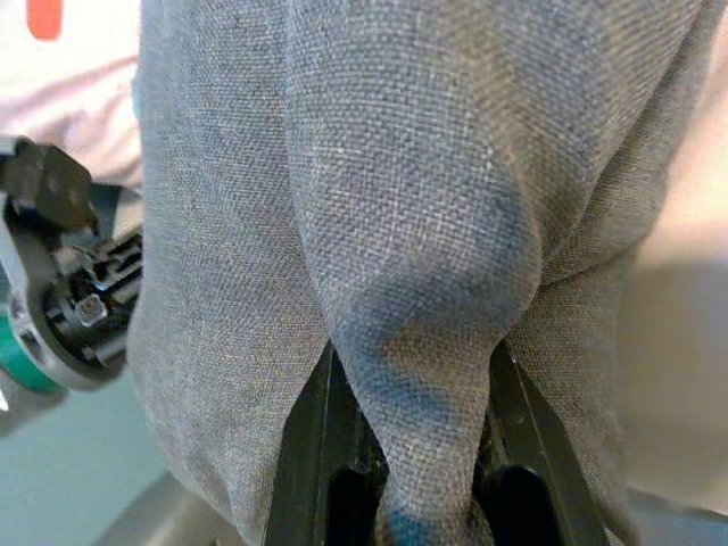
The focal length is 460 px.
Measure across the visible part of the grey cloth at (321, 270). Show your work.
Real size ≈ 12.6 cm
Edge pixels: (145, 270), (625, 272)
Size in the image = √((625 − 145)² + (272 − 270)²) = 480 px
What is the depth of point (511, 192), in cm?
5.9
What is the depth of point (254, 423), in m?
0.11
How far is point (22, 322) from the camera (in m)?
0.18
